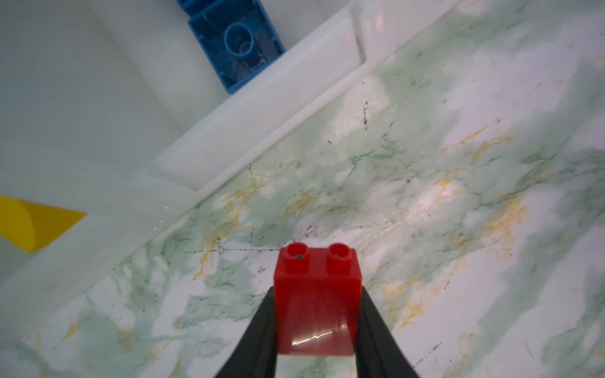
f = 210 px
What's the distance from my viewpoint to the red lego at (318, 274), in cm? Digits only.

7.6

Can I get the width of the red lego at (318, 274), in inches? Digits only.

1.2

